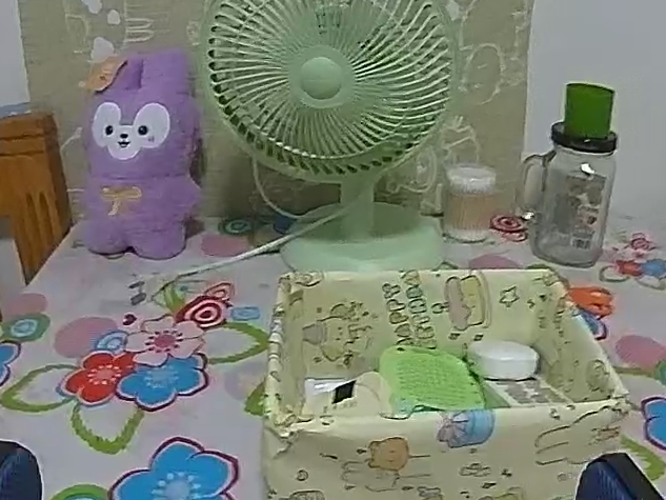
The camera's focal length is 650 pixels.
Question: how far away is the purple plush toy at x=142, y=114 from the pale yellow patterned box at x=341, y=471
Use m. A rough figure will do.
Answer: 0.47 meters

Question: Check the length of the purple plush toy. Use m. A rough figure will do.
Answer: 0.22 meters

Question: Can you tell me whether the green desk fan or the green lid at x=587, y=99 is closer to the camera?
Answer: the green desk fan

